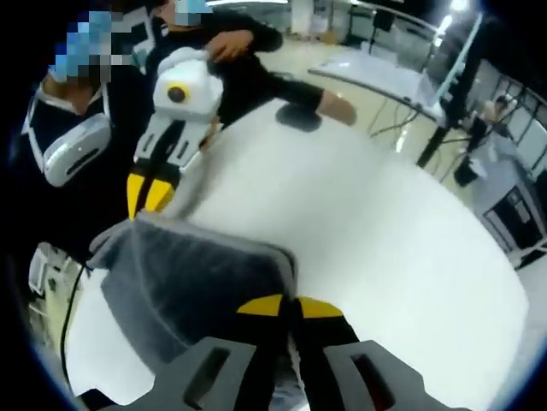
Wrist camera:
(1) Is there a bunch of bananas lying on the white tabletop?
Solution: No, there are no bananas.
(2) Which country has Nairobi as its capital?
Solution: Kenya
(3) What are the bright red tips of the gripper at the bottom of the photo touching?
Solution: The tips are yellow, not red; they're at the grey cloth.
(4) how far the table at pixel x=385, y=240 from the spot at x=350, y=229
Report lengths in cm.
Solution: approx. 5.4 centimetres
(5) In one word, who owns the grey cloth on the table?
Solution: Unknown
